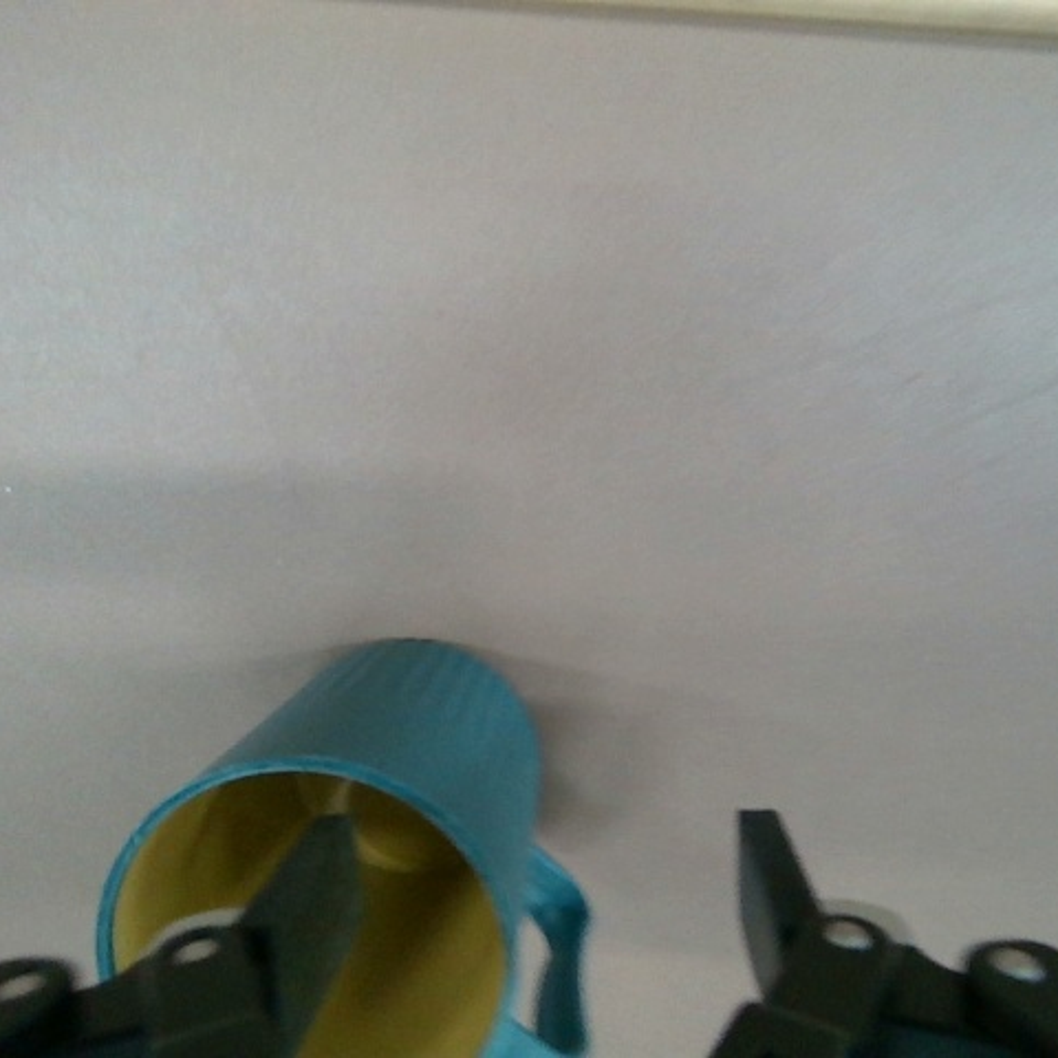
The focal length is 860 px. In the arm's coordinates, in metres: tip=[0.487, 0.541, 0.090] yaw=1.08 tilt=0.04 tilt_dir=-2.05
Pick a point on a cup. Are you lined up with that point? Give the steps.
Cup: pixel (408, 737)
Going straight down, the gripper lands at: (577, 694)
Gap right in the picture ≈ -0.035 m
Gap up in the picture ≈ 0.010 m (measured in the arm's xy plane; from this camera angle, the point appears below the landing spot)
Picture right, in the arm's axes = (cos(yaw), sin(yaw)) = (cos(1.08), sin(1.08)) = (0.471, 0.882)
Picture up, in the arm's axes = (-sin(yaw), cos(yaw)) = (-0.882, 0.471)
Move = gap right × picture right + gap up × picture up = -0.035 × (0.471, 0.882) + 0.010 × (-0.882, 0.471) = (-0.025, -0.026) m
Target = tip + move = (0.487, 0.541) + (-0.025, -0.026) = (0.462, 0.515) m
Length of the move = √((-0.025)² + (-0.026)²) = 0.036 m
Lined up (within 0.02 m)? 0.036 ≥ 0.02, so no
